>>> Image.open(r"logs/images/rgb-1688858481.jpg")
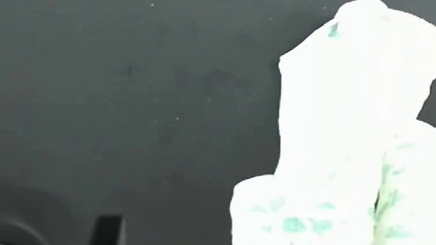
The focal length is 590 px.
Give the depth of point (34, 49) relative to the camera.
47.1 centimetres
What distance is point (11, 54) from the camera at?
47.5 centimetres
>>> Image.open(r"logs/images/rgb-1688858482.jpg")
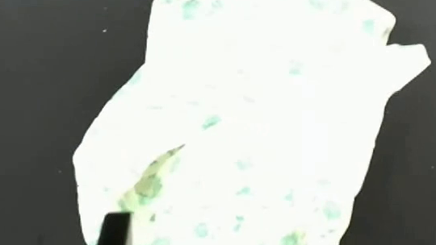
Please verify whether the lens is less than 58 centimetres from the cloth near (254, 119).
yes
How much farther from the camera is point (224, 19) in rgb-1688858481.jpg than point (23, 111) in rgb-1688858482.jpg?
7.1 centimetres
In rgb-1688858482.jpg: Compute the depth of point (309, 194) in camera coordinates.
32.0 centimetres
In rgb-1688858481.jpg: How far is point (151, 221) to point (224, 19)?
17.6 centimetres
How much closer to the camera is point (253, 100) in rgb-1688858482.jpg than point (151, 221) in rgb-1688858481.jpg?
15.9 centimetres
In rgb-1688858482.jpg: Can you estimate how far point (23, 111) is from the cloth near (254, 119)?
15.3 centimetres
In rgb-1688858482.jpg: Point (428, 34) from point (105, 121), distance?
18.3 centimetres
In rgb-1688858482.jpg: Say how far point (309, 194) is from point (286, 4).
10.5 centimetres
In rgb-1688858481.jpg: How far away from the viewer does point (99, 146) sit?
48.0 centimetres
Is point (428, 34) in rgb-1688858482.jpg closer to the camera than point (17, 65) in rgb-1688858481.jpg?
yes
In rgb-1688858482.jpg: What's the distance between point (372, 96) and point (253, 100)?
6.1 centimetres
